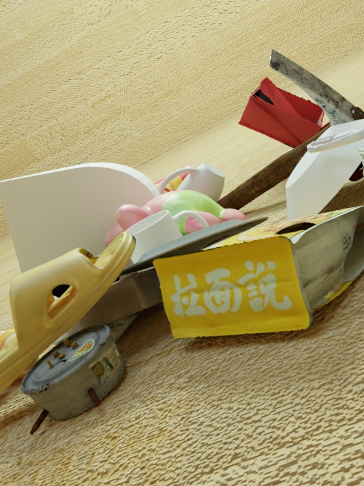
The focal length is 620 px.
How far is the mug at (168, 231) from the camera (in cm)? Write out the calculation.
Opposite edges: (123, 272), (208, 224)
Actual span ~ 12.9 cm
Span in the image = sqrt((208 - 123)**2 + (272 - 224)**2) = 98 px
Distance = focal length * actual span / span in the image = 620 * 12.9 / 98 = 81.6 cm
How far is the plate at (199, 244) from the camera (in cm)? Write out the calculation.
Opposite edges: (122, 270), (266, 219)
Actual span ~ 17.1 cm
Span in the image = sqrt((266 - 122)**2 + (270 - 219)**2) = 153 px
Distance = focal length * actual span / span in the image = 620 * 17.1 / 153 = 69.3 cm
